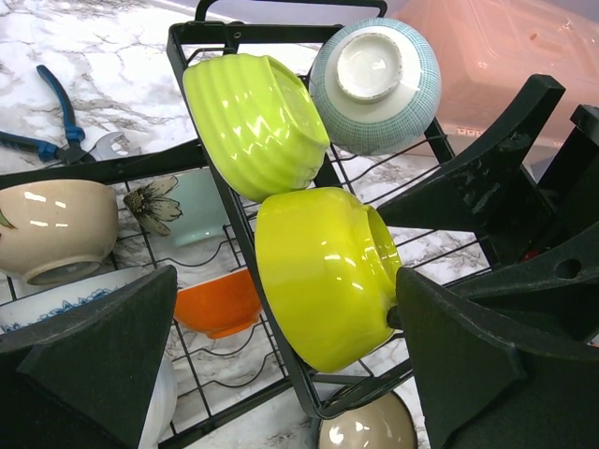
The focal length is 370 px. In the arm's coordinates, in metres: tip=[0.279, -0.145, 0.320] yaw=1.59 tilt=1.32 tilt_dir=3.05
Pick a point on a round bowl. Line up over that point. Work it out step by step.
Round bowl: at (323, 281)
Going straight down, the gripper lands at: (188, 348)
Error right in the image ≈ 0.028 m
Error up in the image ≈ 0.006 m
Image right, in the arm's axes = (cos(yaw), sin(yaw)) = (cos(1.59), sin(1.59)) = (-0.019, 1.000)
Image up, in the arm's axes = (-sin(yaw), cos(yaw)) = (-1.000, -0.019)
Move = error right * image right + error up * image up = 0.028 * (-0.019, 1.000) + 0.006 * (-1.000, -0.019) = (-0.007, 0.028) m
Target = tip + move = (0.279, -0.145) + (-0.007, 0.028) = (0.272, -0.117) m
Distance to move = sqrt((-0.007)^2 + 0.028^2) = 0.029 m
Lined up before moving (within 0.02 m)? 0.029 >= 0.02, so no
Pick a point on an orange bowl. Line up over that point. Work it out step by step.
Orange bowl: at (215, 304)
Going straight down, the gripper lands at: (188, 348)
Error right in the image ≈ 0.008 m
Error up in the image ≈ 0.028 m
Image right, in the arm's axes = (cos(yaw), sin(yaw)) = (cos(1.59), sin(1.59)) = (-0.019, 1.000)
Image up, in the arm's axes = (-sin(yaw), cos(yaw)) = (-1.000, -0.019)
Move = error right * image right + error up * image up = 0.008 * (-0.019, 1.000) + 0.028 * (-1.000, -0.019) = (-0.028, 0.007) m
Target = tip + move = (0.279, -0.145) + (-0.028, 0.007) = (0.251, -0.138) m
Distance to move = sqrt((-0.028)^2 + 0.007^2) = 0.029 m
Lined up before moving (within 0.02 m)? 0.029 >= 0.02, so no
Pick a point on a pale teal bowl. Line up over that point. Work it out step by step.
Pale teal bowl: at (192, 206)
Going straight down, the gripper lands at: (188, 348)
Error right in the image ≈ -0.024 m
Error up in the image ≈ 0.119 m
Image right, in the arm's axes = (cos(yaw), sin(yaw)) = (cos(1.59), sin(1.59)) = (-0.019, 1.000)
Image up, in the arm's axes = (-sin(yaw), cos(yaw)) = (-1.000, -0.019)
Move = error right * image right + error up * image up = -0.024 * (-0.019, 1.000) + 0.119 * (-1.000, -0.019) = (-0.119, -0.026) m
Target = tip + move = (0.279, -0.145) + (-0.119, -0.026) = (0.160, -0.171) m
Distance to move = sqrt((-0.119)^2 + (-0.026)^2) = 0.122 m
Lined up before moving (within 0.02 m)? 0.122 >= 0.02, so no
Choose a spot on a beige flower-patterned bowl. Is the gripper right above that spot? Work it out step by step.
Beige flower-patterned bowl: at (51, 224)
Going straight down, the gripper lands at: (188, 348)
Error right in the image ≈ -0.131 m
Error up in the image ≈ 0.078 m
Image right, in the arm's axes = (cos(yaw), sin(yaw)) = (cos(1.59), sin(1.59)) = (-0.019, 1.000)
Image up, in the arm's axes = (-sin(yaw), cos(yaw)) = (-1.000, -0.019)
Move = error right * image right + error up * image up = -0.131 * (-0.019, 1.000) + 0.078 * (-1.000, -0.019) = (-0.076, -0.132) m
Target = tip + move = (0.279, -0.145) + (-0.076, -0.132) = (0.203, -0.277) m
Distance to move = sqrt((-0.076)^2 + (-0.132)^2) = 0.152 m
Lined up (within 0.02 m)? 0.152 >= 0.02, so no
